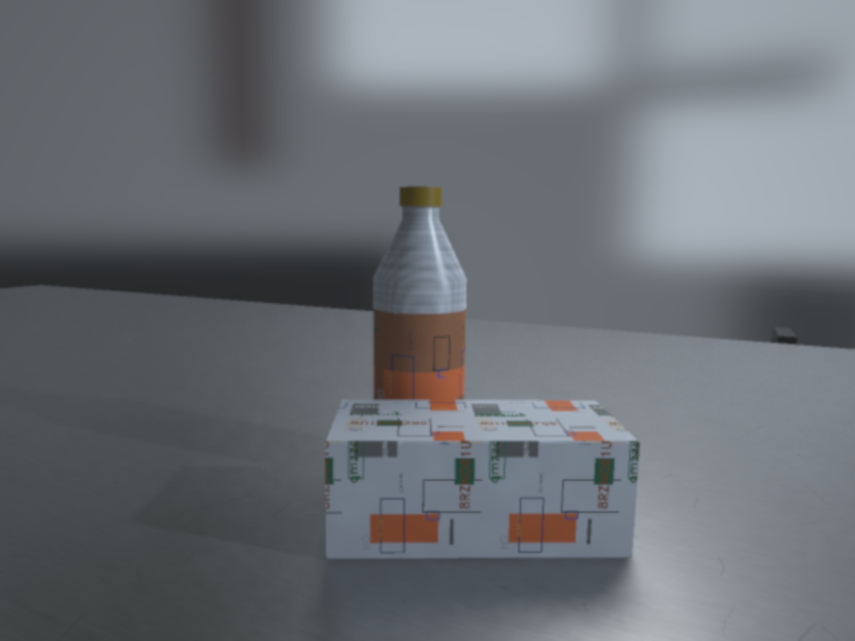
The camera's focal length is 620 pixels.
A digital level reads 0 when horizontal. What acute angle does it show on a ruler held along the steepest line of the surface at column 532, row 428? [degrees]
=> 0°.
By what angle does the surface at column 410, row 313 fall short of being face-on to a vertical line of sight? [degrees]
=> 89°.
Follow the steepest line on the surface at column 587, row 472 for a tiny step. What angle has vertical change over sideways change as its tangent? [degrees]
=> 90°.
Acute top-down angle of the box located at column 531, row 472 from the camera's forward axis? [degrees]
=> 88°.
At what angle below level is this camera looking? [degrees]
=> 9°.
